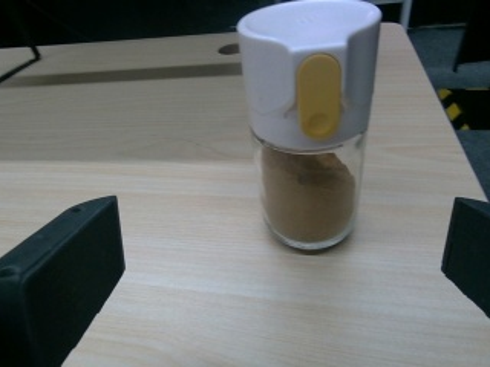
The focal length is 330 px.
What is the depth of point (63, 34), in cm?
159.8
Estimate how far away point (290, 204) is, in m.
0.158
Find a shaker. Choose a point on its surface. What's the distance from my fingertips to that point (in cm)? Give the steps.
Where the fingertips would meet: pixel (277, 202), depth: about 11.2 cm
Shaker: pixel (308, 38), depth: about 10.2 cm
Ahead = object depth - fingertip depth = 10.2 - 11.2 = -1.0 cm
Right of the fingertips: about 0.9 cm
Down from the fingertips: about -5.1 cm
Distance = sqrt(ahead^2 + right^2 + down^2) = sqrt((-1.0)^2 + 0.9^2 + (-5.1)^2) = 5.3 cm
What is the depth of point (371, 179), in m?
0.220
